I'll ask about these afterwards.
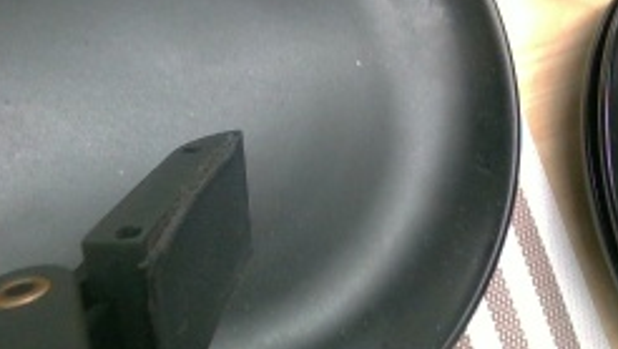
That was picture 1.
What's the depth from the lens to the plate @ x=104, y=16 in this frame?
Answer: 15.9 cm
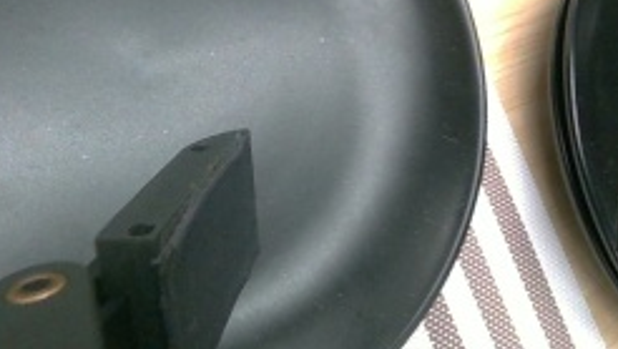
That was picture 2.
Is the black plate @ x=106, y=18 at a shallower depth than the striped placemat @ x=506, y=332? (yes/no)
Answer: Yes
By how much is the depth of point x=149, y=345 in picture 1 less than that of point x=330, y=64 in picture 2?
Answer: 11.0 cm
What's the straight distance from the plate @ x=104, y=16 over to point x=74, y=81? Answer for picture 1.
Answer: 2.1 cm
